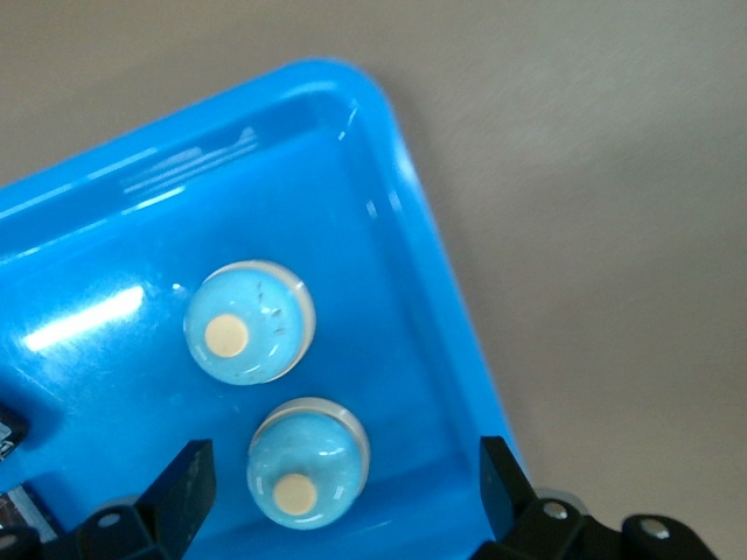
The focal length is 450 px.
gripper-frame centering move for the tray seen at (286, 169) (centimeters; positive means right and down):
-3.6, -11.0
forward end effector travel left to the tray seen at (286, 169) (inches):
3.5
